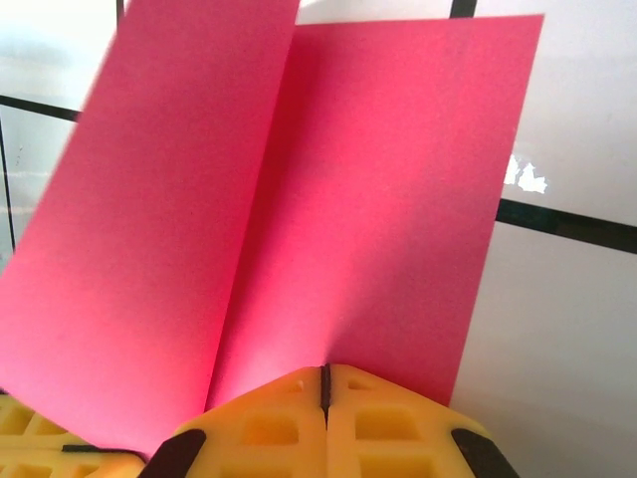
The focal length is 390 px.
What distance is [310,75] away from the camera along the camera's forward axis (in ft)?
0.270

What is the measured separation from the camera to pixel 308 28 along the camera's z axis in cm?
8.0

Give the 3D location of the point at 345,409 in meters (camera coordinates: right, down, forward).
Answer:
(0.005, 0.029, 0.069)

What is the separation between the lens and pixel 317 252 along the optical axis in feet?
0.294

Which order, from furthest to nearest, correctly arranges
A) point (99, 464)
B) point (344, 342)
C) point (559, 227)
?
1. point (99, 464)
2. point (344, 342)
3. point (559, 227)

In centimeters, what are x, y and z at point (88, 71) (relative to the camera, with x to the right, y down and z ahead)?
(-7.6, -5.7, 12.9)

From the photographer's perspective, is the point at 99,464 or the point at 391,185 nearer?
the point at 391,185

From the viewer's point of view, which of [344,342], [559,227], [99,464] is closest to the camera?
[559,227]

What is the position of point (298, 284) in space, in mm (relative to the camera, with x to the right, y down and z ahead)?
(-5, 10, 94)

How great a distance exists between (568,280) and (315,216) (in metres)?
0.050

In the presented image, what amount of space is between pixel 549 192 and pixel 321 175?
4.3 cm

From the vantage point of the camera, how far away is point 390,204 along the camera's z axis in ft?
0.256

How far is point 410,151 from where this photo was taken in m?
0.074

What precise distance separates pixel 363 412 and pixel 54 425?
11.6 cm

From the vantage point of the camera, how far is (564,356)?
6.5cm

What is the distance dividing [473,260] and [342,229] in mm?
27

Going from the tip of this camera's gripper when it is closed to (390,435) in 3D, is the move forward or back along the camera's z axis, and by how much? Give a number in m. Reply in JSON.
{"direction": "back", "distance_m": 0.021}

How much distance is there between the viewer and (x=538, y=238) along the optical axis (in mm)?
64

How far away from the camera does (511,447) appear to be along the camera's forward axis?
0.241ft

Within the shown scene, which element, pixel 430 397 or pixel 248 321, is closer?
pixel 430 397

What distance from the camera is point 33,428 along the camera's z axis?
0.125m

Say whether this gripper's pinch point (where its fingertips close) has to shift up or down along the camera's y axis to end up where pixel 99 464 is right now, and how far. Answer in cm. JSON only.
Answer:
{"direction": "down", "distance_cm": 3.2}

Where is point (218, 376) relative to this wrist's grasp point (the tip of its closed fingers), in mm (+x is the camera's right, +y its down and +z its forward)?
(-32, 5, 24)

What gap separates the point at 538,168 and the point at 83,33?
0.460 ft

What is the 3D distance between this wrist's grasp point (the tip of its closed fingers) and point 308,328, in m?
0.015

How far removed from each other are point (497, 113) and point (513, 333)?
0.125 feet
